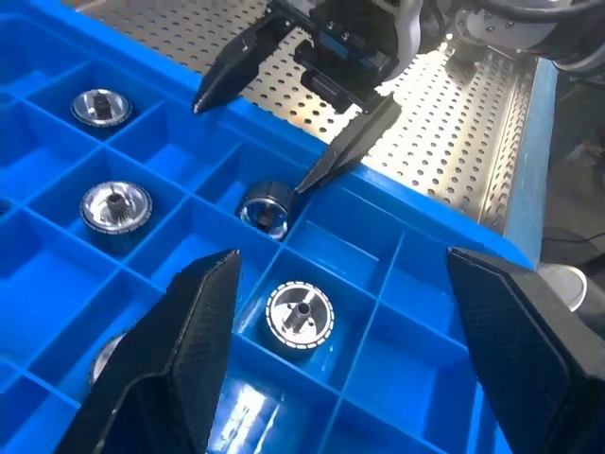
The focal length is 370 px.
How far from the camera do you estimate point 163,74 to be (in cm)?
22.2

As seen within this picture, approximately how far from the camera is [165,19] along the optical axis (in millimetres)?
367

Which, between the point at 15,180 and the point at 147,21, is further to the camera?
the point at 147,21

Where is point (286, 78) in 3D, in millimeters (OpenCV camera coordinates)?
(-17, -151, 367)

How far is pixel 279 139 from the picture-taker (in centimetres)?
21.8

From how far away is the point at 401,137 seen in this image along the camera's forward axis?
1.200 feet

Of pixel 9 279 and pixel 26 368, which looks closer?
pixel 26 368

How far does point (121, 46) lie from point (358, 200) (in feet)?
0.570

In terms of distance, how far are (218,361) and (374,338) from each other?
14.5 cm

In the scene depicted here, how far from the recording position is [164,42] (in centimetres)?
34.3

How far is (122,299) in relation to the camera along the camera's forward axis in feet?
0.584

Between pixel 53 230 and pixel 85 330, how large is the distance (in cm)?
5.1

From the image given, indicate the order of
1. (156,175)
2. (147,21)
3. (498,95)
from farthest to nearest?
1. (498,95)
2. (147,21)
3. (156,175)

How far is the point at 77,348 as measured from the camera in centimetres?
16.3

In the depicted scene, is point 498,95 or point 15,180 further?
point 498,95

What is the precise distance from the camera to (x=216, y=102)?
0.669 ft

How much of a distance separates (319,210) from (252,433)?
0.423ft

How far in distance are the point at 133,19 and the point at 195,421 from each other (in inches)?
15.88

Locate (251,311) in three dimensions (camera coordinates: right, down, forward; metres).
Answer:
(-0.028, 0.043, 0.198)

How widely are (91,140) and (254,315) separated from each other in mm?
133

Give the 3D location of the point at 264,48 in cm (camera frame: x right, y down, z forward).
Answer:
(-2.2, -10.0, 20.2)

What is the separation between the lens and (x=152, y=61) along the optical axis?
8.87 inches

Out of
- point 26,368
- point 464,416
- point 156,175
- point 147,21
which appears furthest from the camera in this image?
point 147,21
